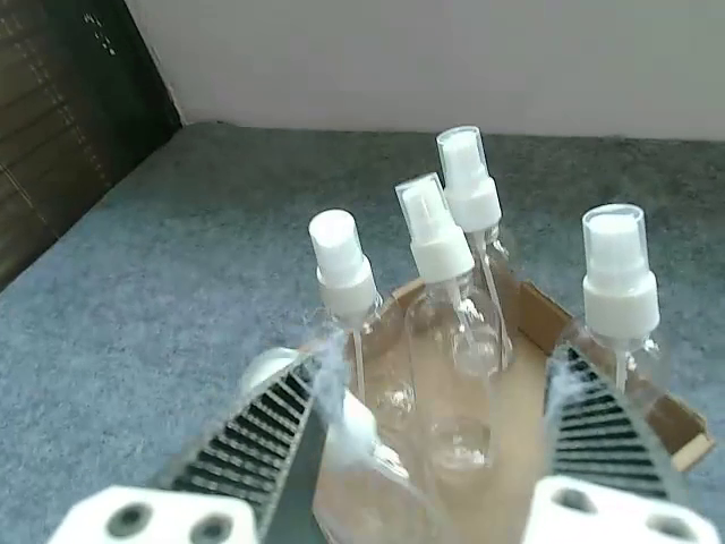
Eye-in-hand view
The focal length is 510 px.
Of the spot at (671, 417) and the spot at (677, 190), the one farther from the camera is the spot at (677, 190).
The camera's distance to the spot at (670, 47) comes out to thirty-six centimetres.
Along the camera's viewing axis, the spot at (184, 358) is thirty-five centimetres out.
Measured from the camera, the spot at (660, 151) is thirty-eight centimetres away.
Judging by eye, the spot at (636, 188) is thirty-six centimetres from the camera.
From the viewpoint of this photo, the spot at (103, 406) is thirty-three centimetres away.
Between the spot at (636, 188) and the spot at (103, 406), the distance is thirty-nine centimetres.
